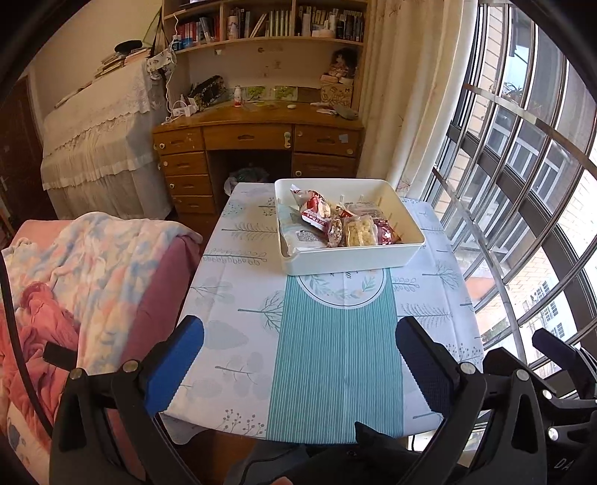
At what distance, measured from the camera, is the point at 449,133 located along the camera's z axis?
0.653 m

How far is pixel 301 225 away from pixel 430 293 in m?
0.334

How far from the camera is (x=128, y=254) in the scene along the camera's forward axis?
62.4 cm

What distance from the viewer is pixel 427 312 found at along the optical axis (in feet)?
1.405

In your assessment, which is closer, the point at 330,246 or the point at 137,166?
the point at 330,246

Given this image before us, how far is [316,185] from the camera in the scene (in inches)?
22.99

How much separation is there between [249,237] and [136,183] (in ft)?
3.815

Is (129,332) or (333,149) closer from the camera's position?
(129,332)

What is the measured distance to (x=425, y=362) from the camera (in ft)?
0.250

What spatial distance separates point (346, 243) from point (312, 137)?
815mm

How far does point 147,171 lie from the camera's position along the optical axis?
1182 millimetres

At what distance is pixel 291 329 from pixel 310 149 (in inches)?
38.42

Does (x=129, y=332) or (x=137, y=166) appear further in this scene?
(x=137, y=166)

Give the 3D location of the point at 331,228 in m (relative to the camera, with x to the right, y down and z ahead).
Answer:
(0.069, -0.048, 0.455)

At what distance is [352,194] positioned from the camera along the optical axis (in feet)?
2.027

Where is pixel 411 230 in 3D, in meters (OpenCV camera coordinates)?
(0.270, -0.053, 0.494)

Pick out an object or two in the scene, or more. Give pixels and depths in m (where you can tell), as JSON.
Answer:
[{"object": "wooden desk", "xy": [257, 145], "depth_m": 1.102}, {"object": "barred window", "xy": [522, 186]}, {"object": "white rectangular bin", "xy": [350, 259], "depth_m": 0.450}]

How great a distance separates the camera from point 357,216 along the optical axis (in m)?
0.468
